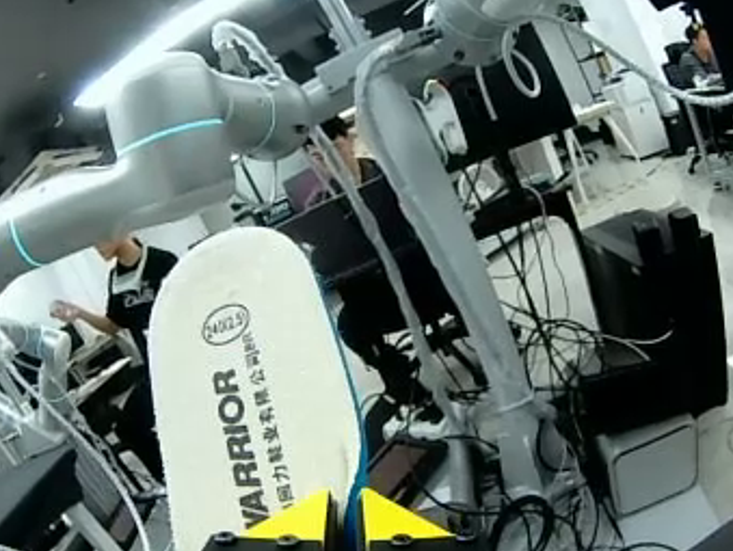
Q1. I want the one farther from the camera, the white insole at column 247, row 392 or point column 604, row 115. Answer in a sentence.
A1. Of the pair the white insole at column 247, row 392 and point column 604, row 115, the one farther out is point column 604, row 115.

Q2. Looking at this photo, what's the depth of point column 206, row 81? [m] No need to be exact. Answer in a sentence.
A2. The distance from the camera to point column 206, row 81 is 0.4 meters.

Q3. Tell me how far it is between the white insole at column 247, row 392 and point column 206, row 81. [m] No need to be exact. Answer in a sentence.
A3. Between the white insole at column 247, row 392 and point column 206, row 81, the distance is 0.4 meters.

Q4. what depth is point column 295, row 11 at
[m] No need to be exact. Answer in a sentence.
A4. The range from the camera to point column 295, row 11 is 4.3 meters.

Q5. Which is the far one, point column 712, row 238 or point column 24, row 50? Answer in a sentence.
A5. Between point column 712, row 238 and point column 24, row 50, the one lying at greater depth is point column 24, row 50.

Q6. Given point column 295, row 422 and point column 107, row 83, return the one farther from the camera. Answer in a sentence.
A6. Of the pair point column 295, row 422 and point column 107, row 83, the one farther out is point column 107, row 83.

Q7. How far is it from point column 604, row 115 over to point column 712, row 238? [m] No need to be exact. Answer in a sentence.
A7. From point column 604, row 115 to point column 712, row 238 it is 3.6 meters.

